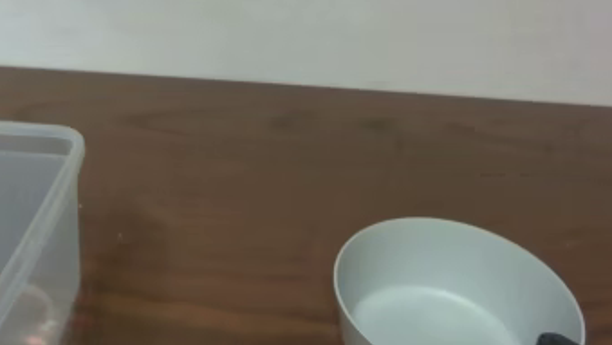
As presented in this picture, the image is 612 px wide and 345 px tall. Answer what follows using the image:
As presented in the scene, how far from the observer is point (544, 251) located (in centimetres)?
41.3

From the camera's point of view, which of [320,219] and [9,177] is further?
[320,219]

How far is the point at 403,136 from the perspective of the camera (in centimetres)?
54.0

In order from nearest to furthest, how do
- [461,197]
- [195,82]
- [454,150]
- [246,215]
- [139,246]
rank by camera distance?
1. [139,246]
2. [246,215]
3. [461,197]
4. [454,150]
5. [195,82]

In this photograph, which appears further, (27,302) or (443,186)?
(443,186)

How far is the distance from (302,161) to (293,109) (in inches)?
3.85

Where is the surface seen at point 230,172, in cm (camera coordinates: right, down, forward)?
(-6.1, 0.0, 46.1)

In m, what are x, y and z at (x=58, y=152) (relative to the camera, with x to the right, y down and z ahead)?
(-0.133, -0.011, 0.301)

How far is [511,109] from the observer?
611 millimetres

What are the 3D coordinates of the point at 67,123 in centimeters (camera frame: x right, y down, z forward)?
(-21.2, -4.3, 50.0)

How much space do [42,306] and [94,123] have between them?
263 mm

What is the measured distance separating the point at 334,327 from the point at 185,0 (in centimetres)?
36.2

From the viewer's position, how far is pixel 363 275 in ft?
1.107

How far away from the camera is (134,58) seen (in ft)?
1.915

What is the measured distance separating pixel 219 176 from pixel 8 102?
23.4 cm

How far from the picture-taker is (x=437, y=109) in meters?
0.596

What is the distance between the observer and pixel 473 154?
1.711 feet

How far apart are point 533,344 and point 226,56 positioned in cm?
39.0

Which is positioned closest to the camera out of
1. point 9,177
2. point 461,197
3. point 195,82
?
point 9,177

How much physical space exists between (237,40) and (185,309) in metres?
0.324

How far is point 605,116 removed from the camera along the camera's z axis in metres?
0.613

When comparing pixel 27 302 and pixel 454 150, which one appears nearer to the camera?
pixel 27 302

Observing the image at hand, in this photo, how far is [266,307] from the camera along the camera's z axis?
1.116 feet
